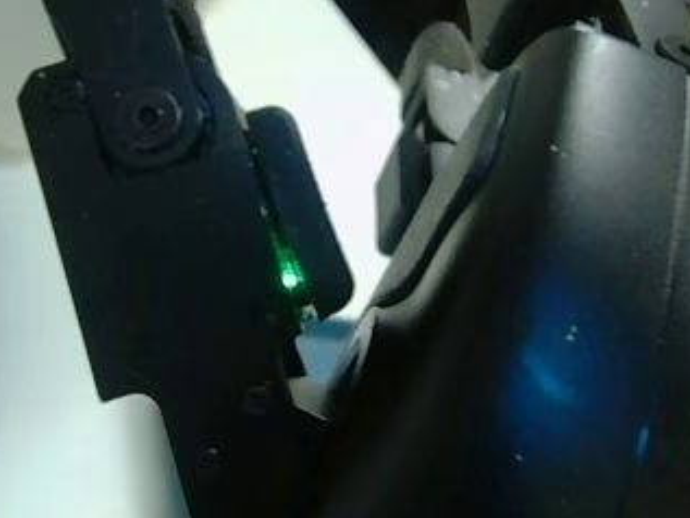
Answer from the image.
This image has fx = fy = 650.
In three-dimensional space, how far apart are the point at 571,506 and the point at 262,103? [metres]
About 0.318 metres
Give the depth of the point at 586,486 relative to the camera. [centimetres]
About 5.7 centimetres
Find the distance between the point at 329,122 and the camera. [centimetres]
About 40.5 centimetres
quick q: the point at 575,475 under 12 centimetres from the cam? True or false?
True
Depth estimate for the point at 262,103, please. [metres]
About 0.350 metres
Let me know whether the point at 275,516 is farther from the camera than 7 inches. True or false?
False
